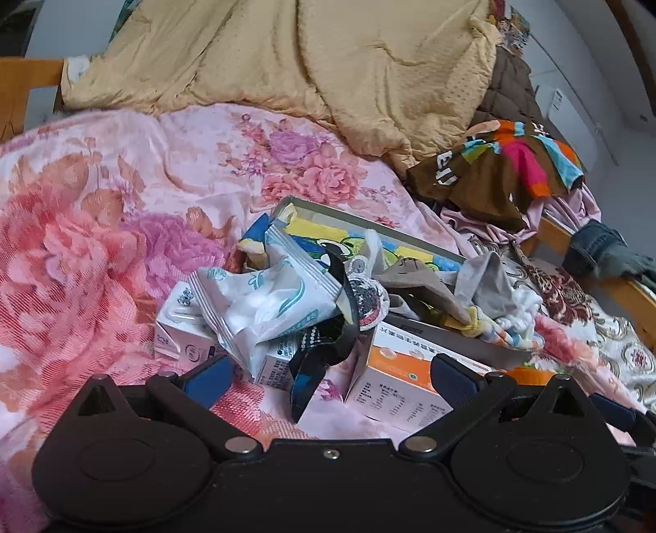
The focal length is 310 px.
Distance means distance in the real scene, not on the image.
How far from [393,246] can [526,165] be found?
44.3cm

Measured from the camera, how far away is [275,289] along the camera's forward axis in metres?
0.17

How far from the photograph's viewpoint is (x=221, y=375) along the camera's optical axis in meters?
0.12

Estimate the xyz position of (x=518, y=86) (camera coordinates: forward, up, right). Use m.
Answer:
(0.730, 0.662, 0.630)

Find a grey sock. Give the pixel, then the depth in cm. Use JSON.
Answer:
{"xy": [484, 283], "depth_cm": 30.3}

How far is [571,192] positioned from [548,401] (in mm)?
851

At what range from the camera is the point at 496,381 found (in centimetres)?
8.8

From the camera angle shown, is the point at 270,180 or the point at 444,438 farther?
the point at 270,180

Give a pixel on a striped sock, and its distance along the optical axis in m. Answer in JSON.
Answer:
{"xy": [500, 332], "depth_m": 0.284}

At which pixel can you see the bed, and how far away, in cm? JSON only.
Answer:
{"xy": [103, 213], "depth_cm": 21.0}

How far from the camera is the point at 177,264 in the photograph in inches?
10.15

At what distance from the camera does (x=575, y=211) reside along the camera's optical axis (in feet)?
2.21

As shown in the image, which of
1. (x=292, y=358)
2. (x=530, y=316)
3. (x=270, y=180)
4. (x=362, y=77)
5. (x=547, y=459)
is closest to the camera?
(x=547, y=459)

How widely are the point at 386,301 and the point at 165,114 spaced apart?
63.1 cm

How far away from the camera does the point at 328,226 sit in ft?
1.65

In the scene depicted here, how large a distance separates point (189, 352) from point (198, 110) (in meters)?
0.62

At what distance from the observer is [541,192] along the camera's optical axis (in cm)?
58.5

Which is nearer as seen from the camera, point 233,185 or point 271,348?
point 271,348

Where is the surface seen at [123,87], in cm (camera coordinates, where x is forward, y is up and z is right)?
(44.3, 42.0, -44.8)

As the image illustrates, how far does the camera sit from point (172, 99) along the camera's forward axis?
0.54 meters
